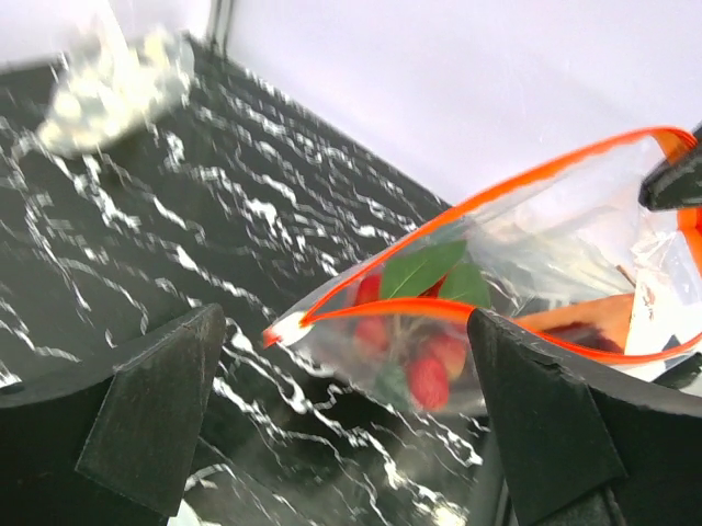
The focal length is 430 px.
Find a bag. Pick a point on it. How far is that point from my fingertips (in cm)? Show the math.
Where the fingertips would meet: pixel (347, 322), depth: about 14.9 cm
Bag: pixel (115, 84), depth: about 51.2 cm
Ahead = object depth - fingertip depth = 51.2 - 14.9 = 36.3 cm
Right of the fingertips: about -28.5 cm
Down from the fingertips: about -24.0 cm
Straight-line distance = sqrt(ahead^2 + right^2 + down^2) = sqrt(36.3^2 + (-28.5)^2 + (-24.0)^2) = 52.0 cm
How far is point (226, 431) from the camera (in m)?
0.344
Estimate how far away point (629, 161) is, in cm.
19.1
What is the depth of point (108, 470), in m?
0.080
